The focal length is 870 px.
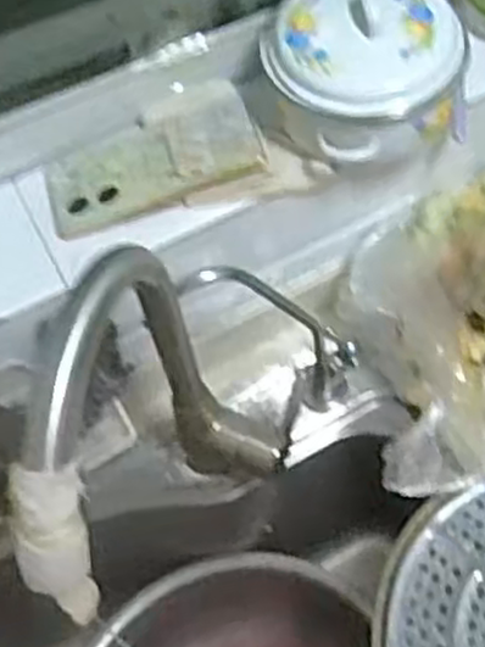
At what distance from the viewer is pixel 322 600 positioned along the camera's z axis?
2.857ft

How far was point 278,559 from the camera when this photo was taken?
33.69 inches

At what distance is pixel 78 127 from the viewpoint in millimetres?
739

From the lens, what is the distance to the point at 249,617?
85.4 cm

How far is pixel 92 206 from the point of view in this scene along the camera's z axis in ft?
2.27

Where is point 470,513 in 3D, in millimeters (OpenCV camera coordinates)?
(187, 155, 698)

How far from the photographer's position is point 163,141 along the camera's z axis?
70.0 centimetres

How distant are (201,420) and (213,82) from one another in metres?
0.28

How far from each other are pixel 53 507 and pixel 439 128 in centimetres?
43.3

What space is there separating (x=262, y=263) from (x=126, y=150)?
0.26 metres

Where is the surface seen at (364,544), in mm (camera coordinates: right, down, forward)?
(128, 225, 893)

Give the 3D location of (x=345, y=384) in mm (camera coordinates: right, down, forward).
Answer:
(95, 55, 785)

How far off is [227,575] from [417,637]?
0.850 ft

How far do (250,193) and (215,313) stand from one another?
5.82 inches

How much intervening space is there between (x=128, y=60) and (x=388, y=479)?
39.7 cm

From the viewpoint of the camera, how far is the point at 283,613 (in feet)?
2.80

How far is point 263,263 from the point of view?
92.0 centimetres

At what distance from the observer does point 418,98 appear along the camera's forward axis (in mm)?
675
